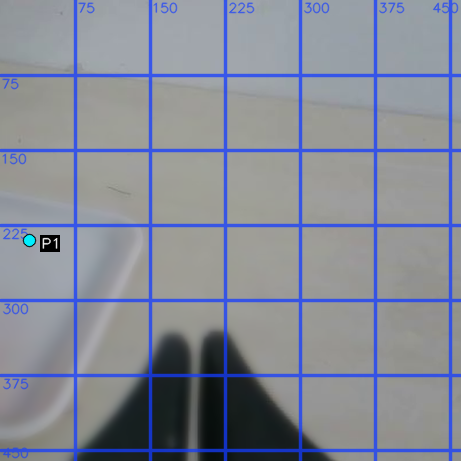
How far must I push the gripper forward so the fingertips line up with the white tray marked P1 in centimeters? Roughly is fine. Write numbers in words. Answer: twenty-nine centimetres
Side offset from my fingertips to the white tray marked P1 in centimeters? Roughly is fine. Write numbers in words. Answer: twelve centimetres left
